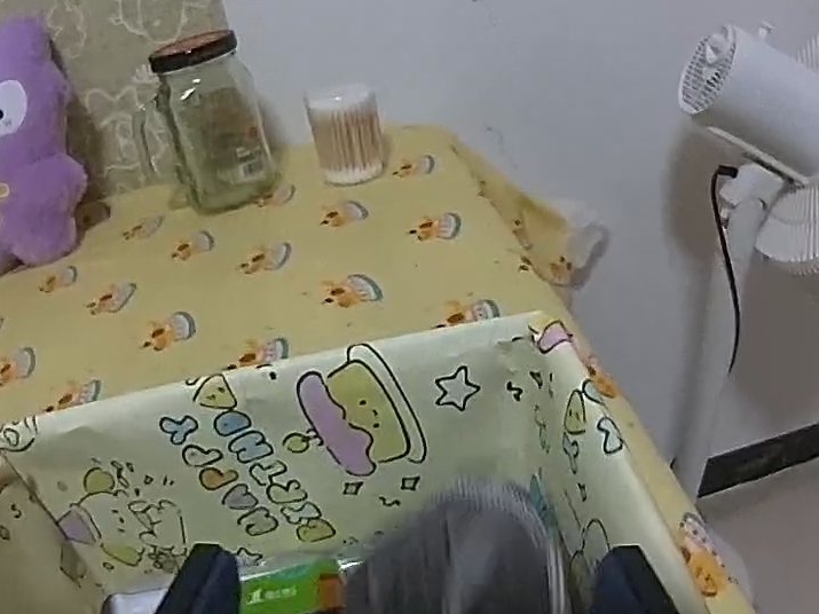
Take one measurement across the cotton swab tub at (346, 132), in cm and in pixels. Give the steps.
True span ≈ 5.6 cm
Edges: (314, 145), (381, 126)
Span in the image = √((381 − 314)² + (145 − 126)²) = 70 px
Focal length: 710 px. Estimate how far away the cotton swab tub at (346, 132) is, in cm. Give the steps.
Depth = focal length × true span ÷ span in the image = 710 × 5.6 ÷ 70 = 56.8 cm
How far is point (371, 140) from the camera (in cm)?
54.4
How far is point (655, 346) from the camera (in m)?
0.889
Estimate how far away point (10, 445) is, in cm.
20.0
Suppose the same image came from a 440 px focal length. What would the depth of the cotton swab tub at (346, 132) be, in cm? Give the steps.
Depth = focal length × true span ÷ span in the image = 440 × 5.6 ÷ 70 = 35.2 cm
